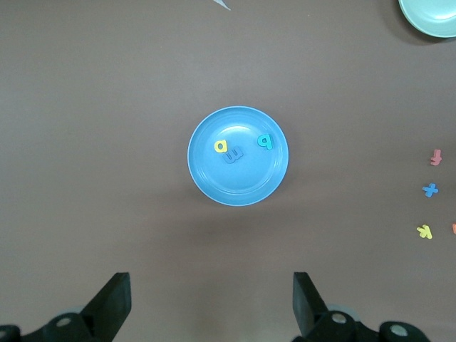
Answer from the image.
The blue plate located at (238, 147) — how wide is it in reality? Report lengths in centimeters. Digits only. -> 19.7
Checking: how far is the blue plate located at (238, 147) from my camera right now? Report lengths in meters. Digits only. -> 0.556
